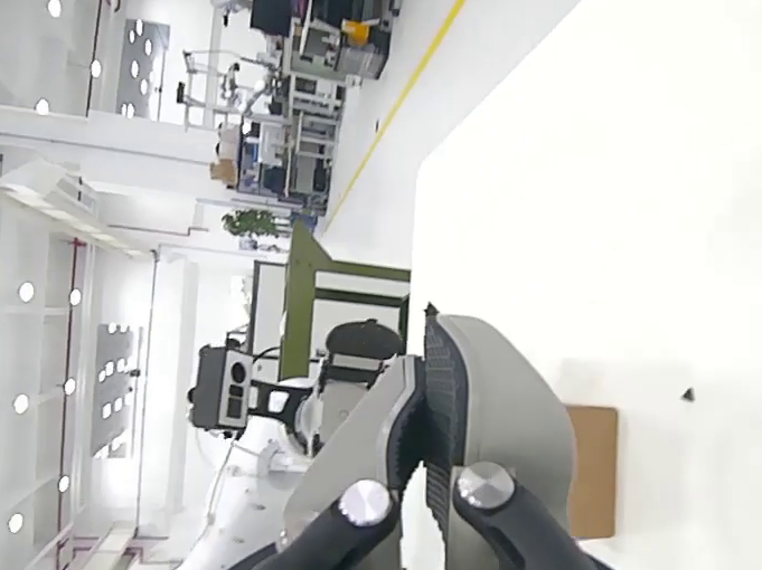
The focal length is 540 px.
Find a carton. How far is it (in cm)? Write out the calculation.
Pixel: (594, 471)
Endpoints: (593, 406), (593, 539)
Size in the image = 539 - 406 = 133 px
Actual size ≈ 8.3 cm
Distance = focal length × actual size / size in the image = 540 × 8.3 / 133 = 33.7 cm
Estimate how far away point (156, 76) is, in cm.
567.8
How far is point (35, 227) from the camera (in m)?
5.806
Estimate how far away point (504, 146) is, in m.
0.512
